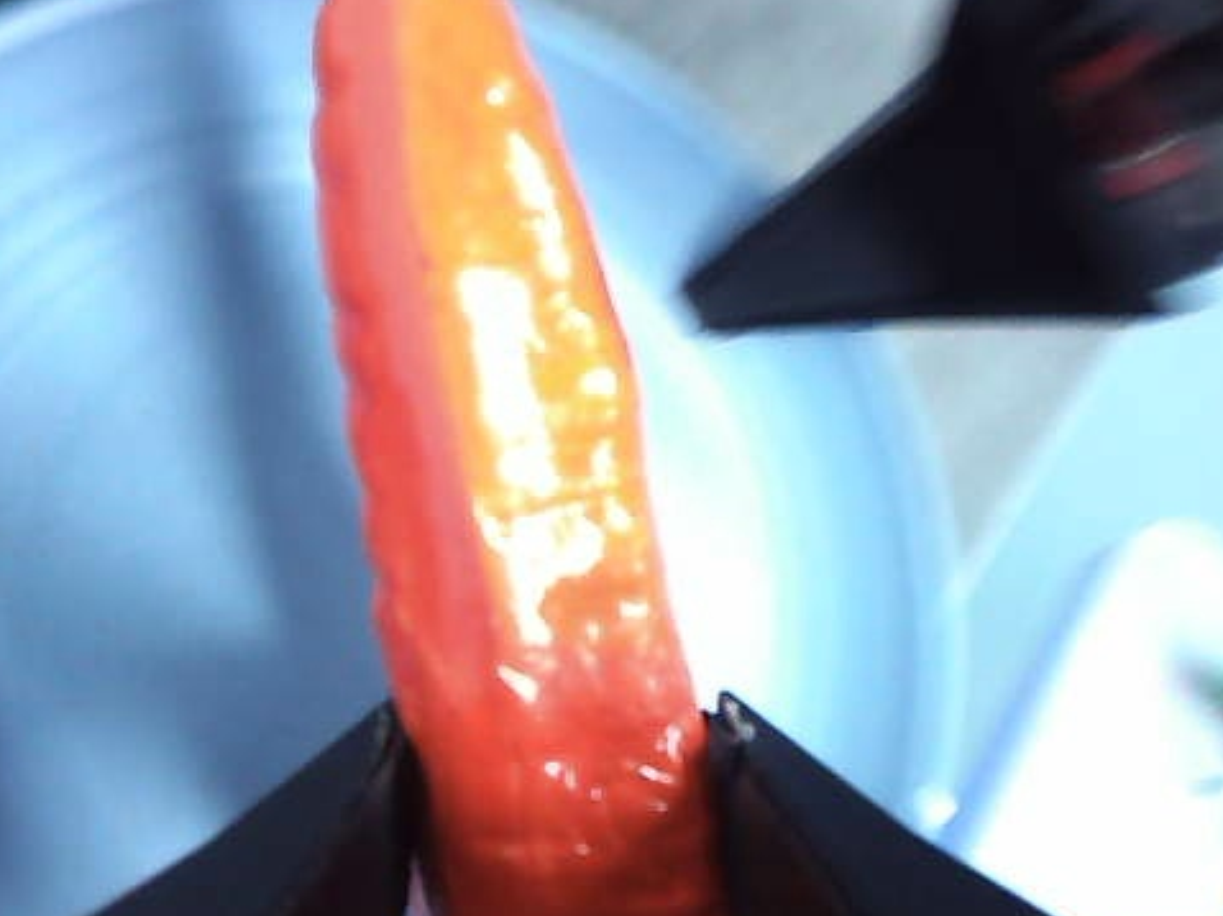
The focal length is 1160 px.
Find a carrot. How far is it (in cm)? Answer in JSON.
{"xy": [495, 500], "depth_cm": 12.6}
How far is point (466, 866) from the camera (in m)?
0.131
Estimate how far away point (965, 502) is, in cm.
37.2
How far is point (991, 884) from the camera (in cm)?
9.5
